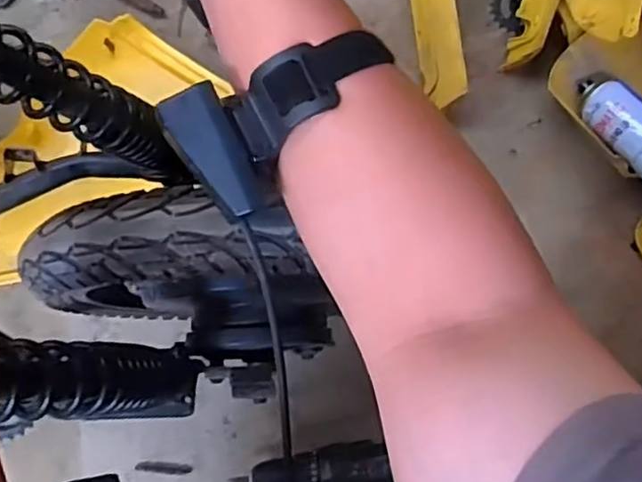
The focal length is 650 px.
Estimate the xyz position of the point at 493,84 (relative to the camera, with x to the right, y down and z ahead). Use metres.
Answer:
(0.235, -0.212, 0.852)

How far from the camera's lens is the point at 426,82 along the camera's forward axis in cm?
82.1

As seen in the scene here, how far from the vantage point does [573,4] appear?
788 millimetres

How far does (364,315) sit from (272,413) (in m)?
0.483

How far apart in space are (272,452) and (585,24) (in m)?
0.635

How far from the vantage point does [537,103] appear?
0.835 metres

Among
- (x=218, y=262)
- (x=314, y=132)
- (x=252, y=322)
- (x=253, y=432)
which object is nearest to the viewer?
(x=314, y=132)

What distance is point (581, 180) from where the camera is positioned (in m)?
0.807

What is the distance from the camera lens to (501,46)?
852mm

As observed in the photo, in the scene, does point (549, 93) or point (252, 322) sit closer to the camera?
point (252, 322)

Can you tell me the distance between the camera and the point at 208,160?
32.0 cm

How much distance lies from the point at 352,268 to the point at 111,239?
194 millimetres

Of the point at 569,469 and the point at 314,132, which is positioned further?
the point at 314,132

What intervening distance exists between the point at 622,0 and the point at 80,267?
65.7 cm

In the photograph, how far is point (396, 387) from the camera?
298 millimetres

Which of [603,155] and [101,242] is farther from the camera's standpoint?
[603,155]

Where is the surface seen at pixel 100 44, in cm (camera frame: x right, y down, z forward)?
(-28.2, -25.6, 83.9)

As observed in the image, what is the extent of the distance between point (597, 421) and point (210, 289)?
352 millimetres

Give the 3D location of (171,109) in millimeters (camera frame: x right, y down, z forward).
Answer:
(-72, -65, 319)

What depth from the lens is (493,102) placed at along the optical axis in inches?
33.47

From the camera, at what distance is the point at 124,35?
0.847 metres

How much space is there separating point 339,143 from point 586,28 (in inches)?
23.85

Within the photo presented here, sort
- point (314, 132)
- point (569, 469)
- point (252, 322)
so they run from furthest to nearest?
point (252, 322)
point (314, 132)
point (569, 469)
